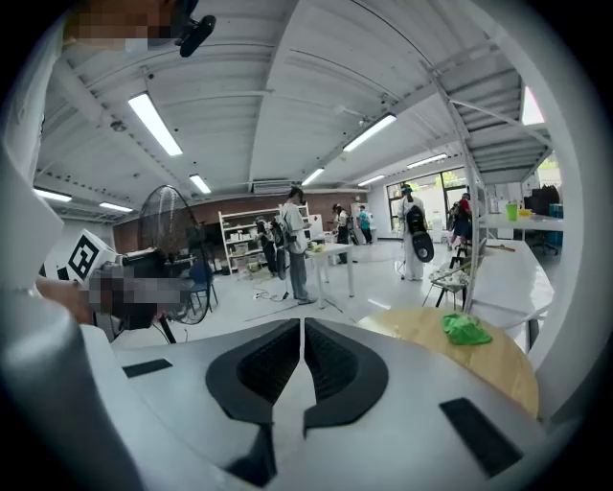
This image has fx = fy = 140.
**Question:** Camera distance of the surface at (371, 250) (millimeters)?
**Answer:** approximately 4755 millimeters

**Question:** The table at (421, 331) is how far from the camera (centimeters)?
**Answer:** approximately 35.9 centimeters

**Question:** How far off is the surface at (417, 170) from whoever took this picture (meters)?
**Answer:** approximately 4.077 meters

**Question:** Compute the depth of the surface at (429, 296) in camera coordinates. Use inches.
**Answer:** approximately 61.3 inches

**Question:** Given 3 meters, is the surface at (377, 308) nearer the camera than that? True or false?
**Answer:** true

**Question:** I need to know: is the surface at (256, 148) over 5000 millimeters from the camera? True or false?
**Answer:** false

